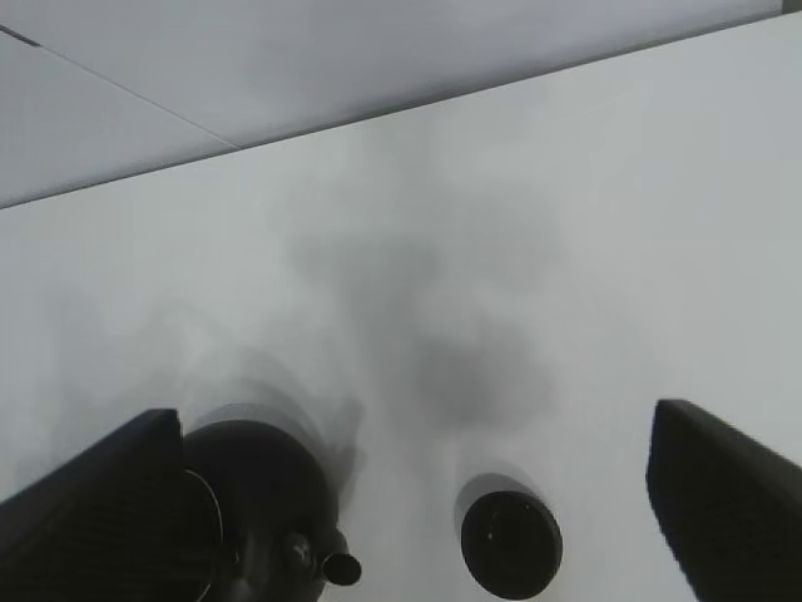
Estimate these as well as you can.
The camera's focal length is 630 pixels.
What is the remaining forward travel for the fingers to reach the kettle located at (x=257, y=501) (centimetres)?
15.9 cm
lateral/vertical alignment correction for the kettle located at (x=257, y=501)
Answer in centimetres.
left: 7.0 cm / down: 14.6 cm
